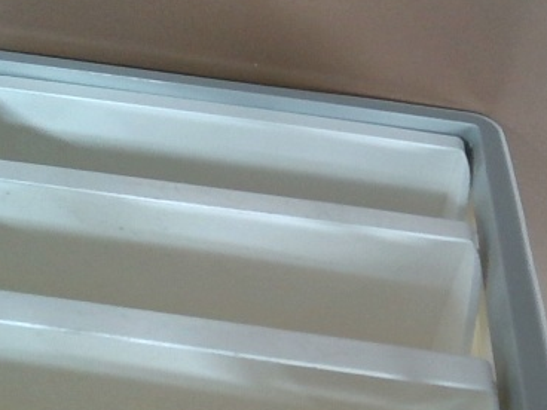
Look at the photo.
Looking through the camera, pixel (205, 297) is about 27.2 centimeters away.
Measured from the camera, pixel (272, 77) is 29.8 centimeters away.
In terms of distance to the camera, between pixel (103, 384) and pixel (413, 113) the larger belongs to pixel (413, 113).
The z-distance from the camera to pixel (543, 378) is 16.7 centimeters.
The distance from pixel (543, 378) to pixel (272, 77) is 19.4 centimeters.
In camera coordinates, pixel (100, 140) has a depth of 31.0 centimeters.
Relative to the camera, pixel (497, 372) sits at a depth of 18.2 centimeters.
